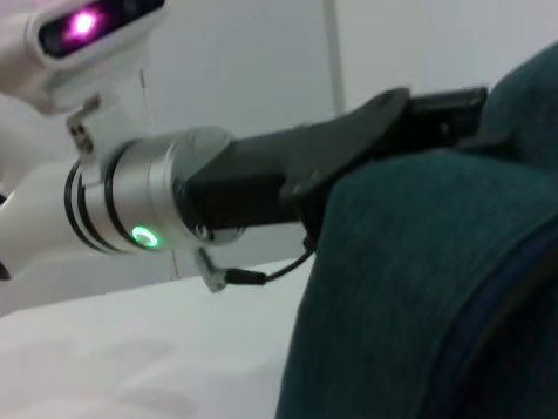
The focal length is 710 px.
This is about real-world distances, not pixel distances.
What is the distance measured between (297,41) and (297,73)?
0.151 ft

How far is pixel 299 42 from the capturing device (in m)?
1.065

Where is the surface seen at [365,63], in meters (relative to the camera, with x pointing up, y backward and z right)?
(0.205, -1.007, 0.122)

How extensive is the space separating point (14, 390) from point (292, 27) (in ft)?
2.249

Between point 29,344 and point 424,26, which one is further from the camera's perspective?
point 424,26

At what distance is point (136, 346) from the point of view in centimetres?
61.1

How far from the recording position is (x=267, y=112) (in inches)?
42.42

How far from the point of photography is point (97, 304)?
2.359 feet

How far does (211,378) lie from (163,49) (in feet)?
2.015

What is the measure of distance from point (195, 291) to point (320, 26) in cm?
51.7

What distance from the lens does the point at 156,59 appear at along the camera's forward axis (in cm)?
103.0

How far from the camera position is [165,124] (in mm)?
1053

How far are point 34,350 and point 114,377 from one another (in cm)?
10.5

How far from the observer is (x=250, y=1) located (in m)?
1.039

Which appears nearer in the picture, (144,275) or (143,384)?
(143,384)

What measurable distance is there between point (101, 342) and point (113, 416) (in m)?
0.131

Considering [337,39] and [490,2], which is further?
[337,39]

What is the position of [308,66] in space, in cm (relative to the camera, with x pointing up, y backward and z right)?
(21.6, -107.5, 4.5)

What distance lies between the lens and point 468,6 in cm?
74.6

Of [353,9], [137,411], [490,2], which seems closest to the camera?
[137,411]

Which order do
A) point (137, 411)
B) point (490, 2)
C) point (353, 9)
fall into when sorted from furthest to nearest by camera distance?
point (353, 9), point (490, 2), point (137, 411)

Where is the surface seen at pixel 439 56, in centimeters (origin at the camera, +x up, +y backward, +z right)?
(17.5, -82.1, 18.4)

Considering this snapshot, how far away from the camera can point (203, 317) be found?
2.160ft
